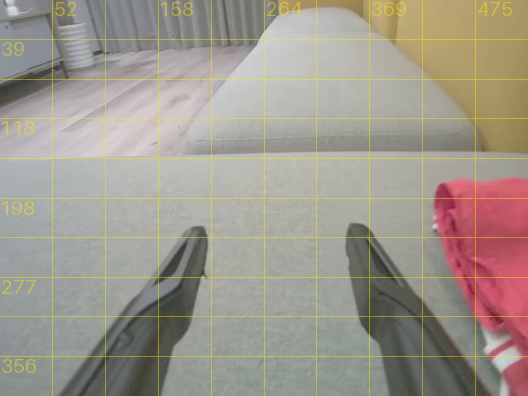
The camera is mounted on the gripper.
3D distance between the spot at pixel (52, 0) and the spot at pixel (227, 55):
155cm
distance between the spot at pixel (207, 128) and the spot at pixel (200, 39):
338cm
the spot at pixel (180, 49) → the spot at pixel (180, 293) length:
396cm
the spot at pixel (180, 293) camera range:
8cm
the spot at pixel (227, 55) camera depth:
314cm
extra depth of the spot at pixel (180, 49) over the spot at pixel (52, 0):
63cm
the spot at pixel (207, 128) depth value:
65cm
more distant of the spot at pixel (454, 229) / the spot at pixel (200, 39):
the spot at pixel (200, 39)
